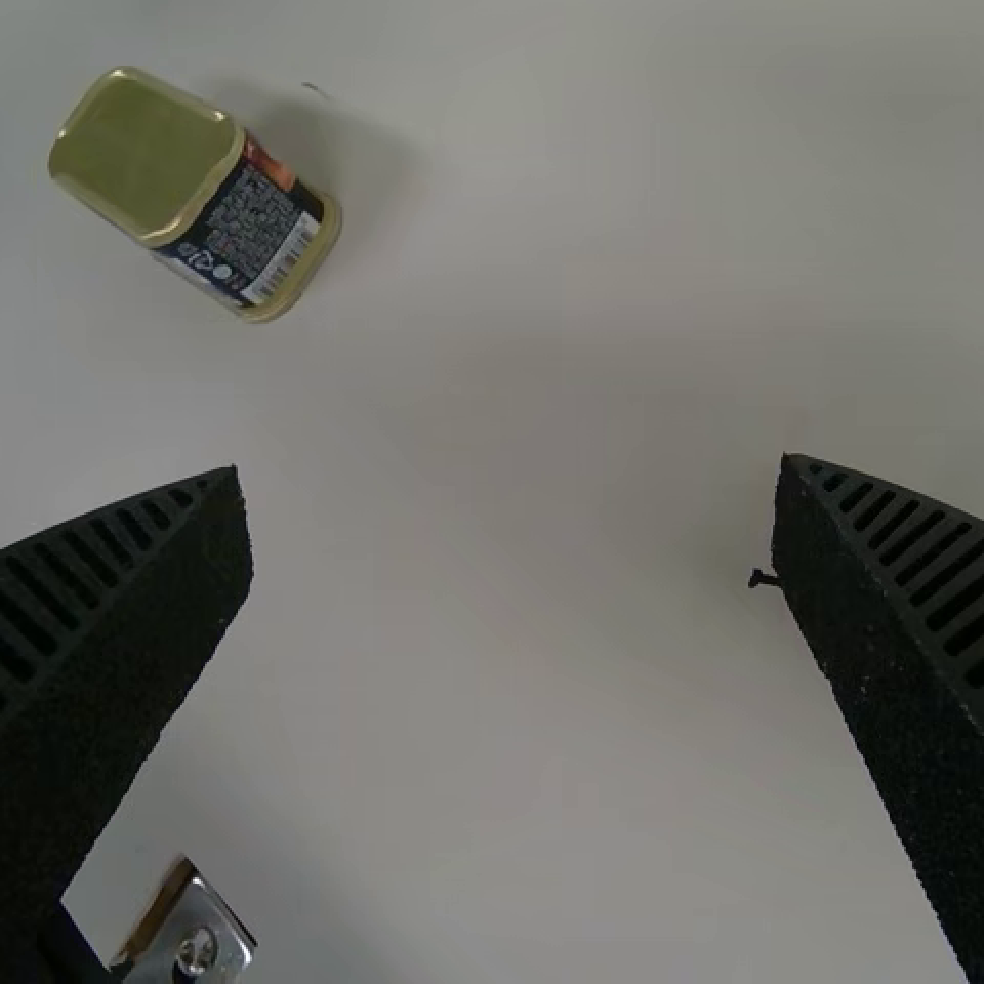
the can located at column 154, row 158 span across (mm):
49
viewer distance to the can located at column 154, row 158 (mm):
266
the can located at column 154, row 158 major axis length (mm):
108
